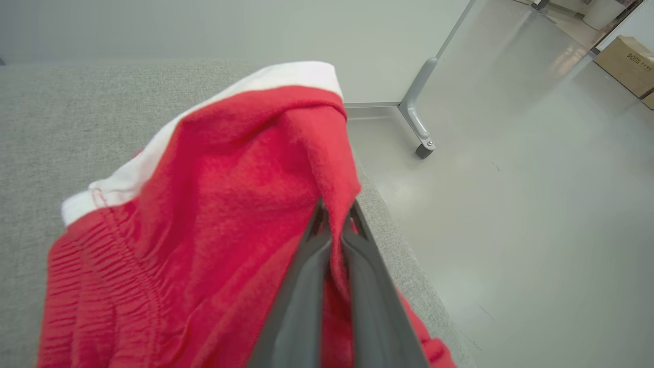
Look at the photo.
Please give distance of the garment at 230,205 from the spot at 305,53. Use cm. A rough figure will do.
49
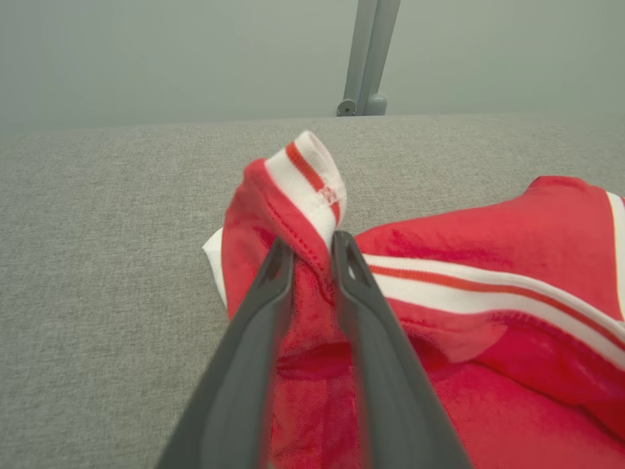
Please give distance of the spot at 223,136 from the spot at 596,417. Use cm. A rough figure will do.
27
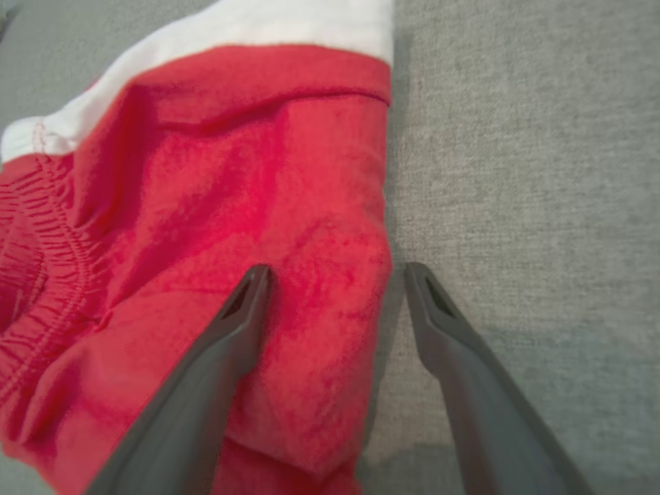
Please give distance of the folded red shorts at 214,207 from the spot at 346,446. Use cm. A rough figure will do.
9
